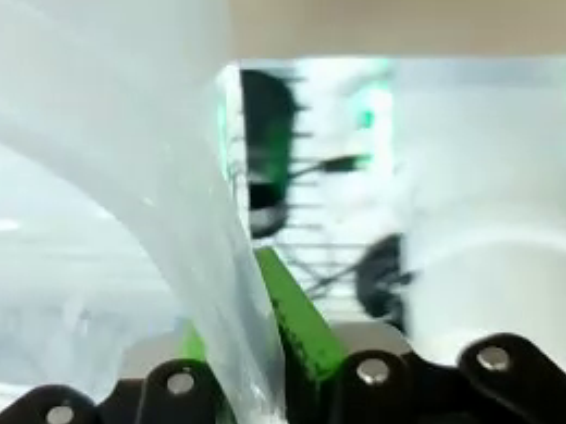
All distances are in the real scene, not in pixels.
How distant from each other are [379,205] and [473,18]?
0.710 ft

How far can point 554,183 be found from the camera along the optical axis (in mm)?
451

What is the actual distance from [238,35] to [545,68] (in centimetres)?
24.1

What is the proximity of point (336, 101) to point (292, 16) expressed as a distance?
0.651ft

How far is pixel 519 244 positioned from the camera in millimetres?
417

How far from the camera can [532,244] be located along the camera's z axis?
16.42 inches

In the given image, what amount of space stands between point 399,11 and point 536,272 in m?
0.160

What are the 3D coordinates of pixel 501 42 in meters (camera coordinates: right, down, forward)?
(0.103, -0.077, 0.353)

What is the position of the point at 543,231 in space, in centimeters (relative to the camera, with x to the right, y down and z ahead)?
(14.4, 1.3, 42.3)

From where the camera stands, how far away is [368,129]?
543 millimetres

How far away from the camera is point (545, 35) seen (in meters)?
0.349

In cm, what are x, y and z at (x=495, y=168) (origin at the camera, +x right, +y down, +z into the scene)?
(12.5, -2.4, 45.4)

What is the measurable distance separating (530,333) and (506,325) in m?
0.013

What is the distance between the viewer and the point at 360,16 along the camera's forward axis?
0.348m

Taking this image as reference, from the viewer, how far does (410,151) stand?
1.616 ft

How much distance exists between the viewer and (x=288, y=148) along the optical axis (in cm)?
55.6

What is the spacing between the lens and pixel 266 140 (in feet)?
1.819
